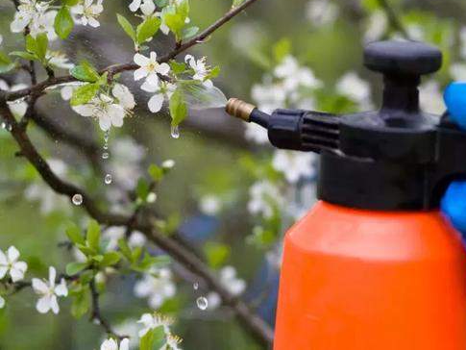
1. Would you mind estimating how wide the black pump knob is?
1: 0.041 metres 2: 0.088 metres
1
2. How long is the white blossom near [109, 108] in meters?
0.033 metres
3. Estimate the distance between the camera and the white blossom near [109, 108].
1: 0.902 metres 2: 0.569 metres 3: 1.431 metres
1
